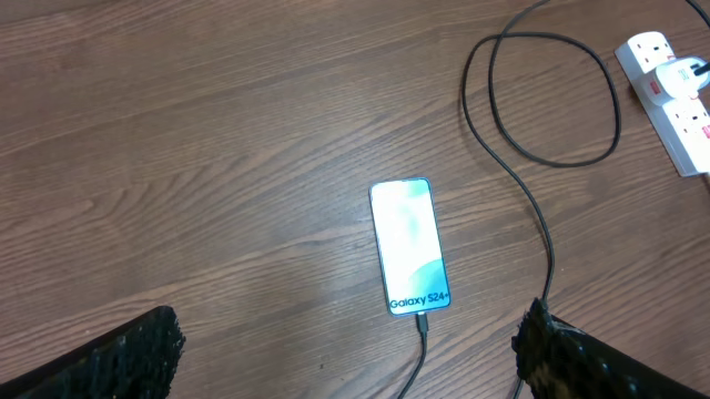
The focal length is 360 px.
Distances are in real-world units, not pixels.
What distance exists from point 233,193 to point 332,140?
138 mm

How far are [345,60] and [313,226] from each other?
0.743ft

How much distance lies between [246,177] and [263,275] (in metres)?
0.120

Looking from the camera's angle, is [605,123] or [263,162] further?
[605,123]

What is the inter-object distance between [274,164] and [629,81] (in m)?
0.513

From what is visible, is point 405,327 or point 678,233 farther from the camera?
point 678,233

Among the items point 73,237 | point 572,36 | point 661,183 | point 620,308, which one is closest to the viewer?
point 73,237

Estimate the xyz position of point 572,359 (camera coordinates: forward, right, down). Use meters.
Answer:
(0.076, 0.046, 0.034)

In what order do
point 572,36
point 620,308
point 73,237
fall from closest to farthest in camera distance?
point 73,237, point 620,308, point 572,36

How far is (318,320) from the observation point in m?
0.417

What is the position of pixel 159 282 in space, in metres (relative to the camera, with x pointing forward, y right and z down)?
(0.409, -0.225, 0.094)

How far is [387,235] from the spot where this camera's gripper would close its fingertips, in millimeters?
342

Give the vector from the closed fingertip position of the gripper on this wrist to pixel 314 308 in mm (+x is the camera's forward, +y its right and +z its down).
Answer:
(323, -47, 92)

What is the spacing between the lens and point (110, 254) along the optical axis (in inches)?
16.17

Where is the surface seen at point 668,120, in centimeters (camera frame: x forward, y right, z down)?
(48.0, 42.0, -10.8)

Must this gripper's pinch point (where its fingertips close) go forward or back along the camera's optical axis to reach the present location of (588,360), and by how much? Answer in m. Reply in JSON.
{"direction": "back", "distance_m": 0.025}

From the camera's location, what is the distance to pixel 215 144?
0.445 metres

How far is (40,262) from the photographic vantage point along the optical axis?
1.323ft

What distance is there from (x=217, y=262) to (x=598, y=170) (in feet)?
1.657

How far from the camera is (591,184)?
0.478m

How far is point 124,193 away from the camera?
42.5 cm

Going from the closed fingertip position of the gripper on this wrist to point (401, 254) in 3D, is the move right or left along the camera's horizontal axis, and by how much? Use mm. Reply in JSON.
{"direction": "right", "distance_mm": 55}

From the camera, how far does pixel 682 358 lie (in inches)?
17.54

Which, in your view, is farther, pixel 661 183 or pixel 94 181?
pixel 661 183

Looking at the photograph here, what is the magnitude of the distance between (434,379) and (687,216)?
1.335ft

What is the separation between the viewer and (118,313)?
0.400 m

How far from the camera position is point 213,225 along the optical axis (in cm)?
42.7
